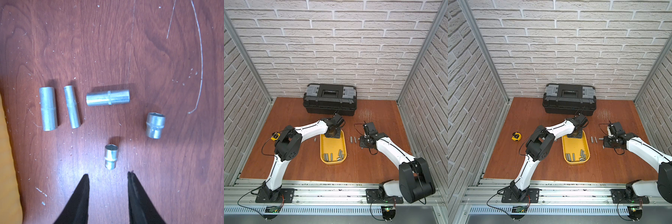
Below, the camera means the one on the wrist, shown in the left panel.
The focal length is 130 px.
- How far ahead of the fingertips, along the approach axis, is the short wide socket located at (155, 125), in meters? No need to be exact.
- 0.04 m.
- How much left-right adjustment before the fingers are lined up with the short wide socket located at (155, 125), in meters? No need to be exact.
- Right: 0.04 m.
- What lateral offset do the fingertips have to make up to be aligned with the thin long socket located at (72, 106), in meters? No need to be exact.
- Left: 0.05 m.
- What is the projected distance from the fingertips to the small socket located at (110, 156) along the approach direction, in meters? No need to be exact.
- 0.04 m.
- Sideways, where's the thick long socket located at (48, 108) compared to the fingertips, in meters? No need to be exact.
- Left: 0.07 m.
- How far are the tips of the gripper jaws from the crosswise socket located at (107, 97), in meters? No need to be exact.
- 0.08 m.
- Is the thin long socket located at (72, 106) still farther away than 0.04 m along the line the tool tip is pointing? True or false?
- True.
